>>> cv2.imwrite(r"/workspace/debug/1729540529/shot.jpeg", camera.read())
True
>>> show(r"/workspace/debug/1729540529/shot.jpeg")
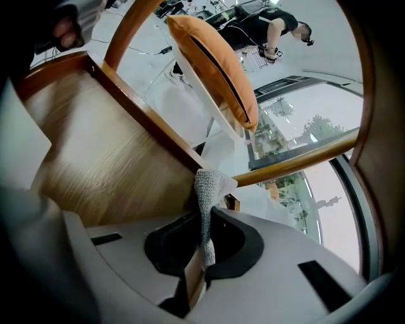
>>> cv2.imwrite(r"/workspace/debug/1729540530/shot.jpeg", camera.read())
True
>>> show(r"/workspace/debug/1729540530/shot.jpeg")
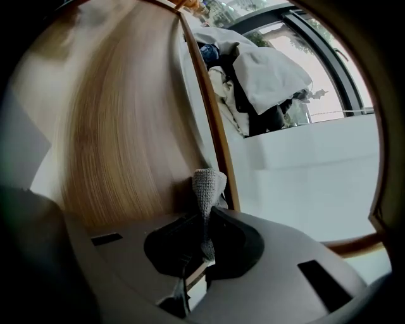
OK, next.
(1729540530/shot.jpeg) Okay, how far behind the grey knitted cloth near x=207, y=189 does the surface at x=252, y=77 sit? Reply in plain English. The distance from the camera to the surface at x=252, y=77 minus the distance to the grey knitted cloth near x=207, y=189 comes out to 3.5 inches.
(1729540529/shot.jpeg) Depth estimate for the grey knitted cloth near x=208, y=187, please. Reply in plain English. The camera's distance to the grey knitted cloth near x=208, y=187 comes out to 3.9 inches.
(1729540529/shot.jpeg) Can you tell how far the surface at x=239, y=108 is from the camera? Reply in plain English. The distance between the lens and the surface at x=239, y=108 is 13.5 inches.
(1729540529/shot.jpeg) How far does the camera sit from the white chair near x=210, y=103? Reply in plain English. The camera sees the white chair near x=210, y=103 at a depth of 9.8 inches.
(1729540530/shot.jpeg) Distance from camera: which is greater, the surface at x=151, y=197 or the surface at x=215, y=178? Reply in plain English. Of the surface at x=151, y=197 and the surface at x=215, y=178, the more distant from the viewpoint is the surface at x=215, y=178.
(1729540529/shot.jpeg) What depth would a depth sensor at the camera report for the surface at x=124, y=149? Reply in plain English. From the look of it, the surface at x=124, y=149 is 2.6 inches from the camera.
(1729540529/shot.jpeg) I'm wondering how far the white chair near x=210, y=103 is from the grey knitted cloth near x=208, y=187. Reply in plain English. Measured in 3D, the distance from the grey knitted cloth near x=208, y=187 to the white chair near x=210, y=103 is 9.6 inches.
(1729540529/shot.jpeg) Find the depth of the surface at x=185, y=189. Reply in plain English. In camera coordinates, the surface at x=185, y=189 has a depth of 4.1 inches.
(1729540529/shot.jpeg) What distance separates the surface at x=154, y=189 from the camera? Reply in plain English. The surface at x=154, y=189 has a depth from the camera of 3.1 inches.
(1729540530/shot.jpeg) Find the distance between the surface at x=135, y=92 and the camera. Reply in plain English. Looking through the camera, the surface at x=135, y=92 is about 3.0 inches away.
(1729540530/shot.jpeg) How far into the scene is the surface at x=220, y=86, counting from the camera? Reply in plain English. In camera coordinates, the surface at x=220, y=86 has a depth of 10.4 inches.
